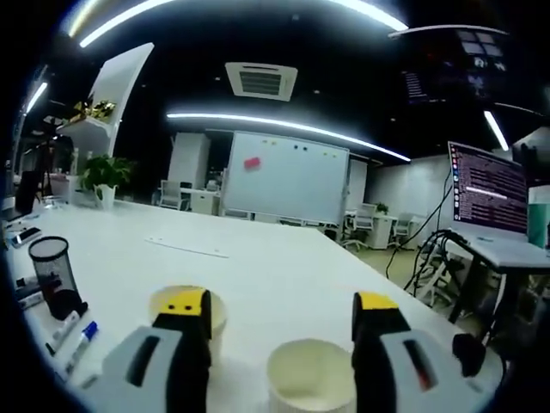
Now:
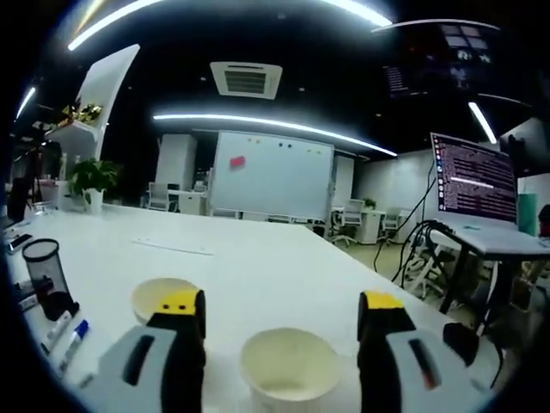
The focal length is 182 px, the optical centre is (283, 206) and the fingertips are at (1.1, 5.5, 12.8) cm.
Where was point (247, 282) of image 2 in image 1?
[261, 287]
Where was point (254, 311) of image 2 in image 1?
[269, 317]
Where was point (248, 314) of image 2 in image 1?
[263, 319]
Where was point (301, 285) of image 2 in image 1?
[314, 291]
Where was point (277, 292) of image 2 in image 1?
[290, 297]
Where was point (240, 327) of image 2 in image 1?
[255, 332]
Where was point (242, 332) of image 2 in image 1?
[258, 337]
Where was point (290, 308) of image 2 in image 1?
[303, 315]
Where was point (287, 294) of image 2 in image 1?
[300, 301]
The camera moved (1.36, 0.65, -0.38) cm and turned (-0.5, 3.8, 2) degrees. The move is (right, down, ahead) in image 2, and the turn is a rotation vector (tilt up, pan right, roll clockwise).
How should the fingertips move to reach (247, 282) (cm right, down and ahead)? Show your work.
Same point in image 1: (261, 287)
Lens distortion: small
Without the rotation = (261, 287) rotated by (0.5, -3.8, -2) degrees = (252, 287)
Shift in x = 252 - 247 = 5 px, too small to triangulate
Depth ≈ 35.0 cm
Right of the camera ≈ -7.5 cm
Down from the camera ≈ 15.8 cm
From the fingertips = (right, down, depth) - fingertips = (-7.5, 15.8, 35.0) - (1.1, 5.5, 12.8) = (-8.6, 10.3, 22.2) cm
Would the fingertips close on that exact spot? no
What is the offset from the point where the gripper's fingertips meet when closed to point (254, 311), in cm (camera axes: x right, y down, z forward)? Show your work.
Same point in image 1: (269, 317)
Lens distortion: too large to triangulate
Depth ≈ 25.3 cm
Right of the camera ≈ -4.5 cm
Down from the camera ≈ 16.8 cm
From the fingertips = (right, down, depth) - fingertips = (-4.5, 16.8, 25.3) - (1.1, 5.5, 12.8) = (-5.6, 11.3, 12.5) cm
Would the fingertips close on that exact spot? no
